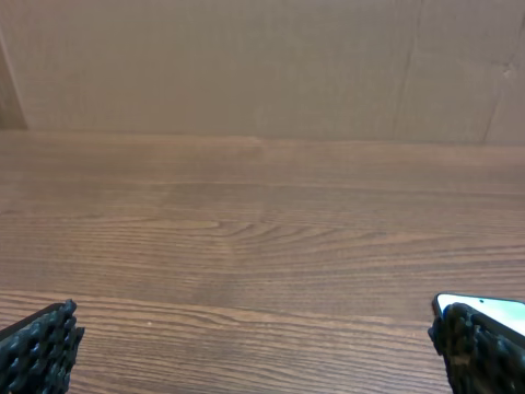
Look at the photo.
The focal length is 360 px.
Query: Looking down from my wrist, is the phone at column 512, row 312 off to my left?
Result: No.
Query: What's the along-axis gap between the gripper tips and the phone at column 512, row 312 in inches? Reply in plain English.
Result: 6 in in the pointing direction.
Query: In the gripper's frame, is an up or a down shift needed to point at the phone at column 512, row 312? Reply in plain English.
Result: Move down.
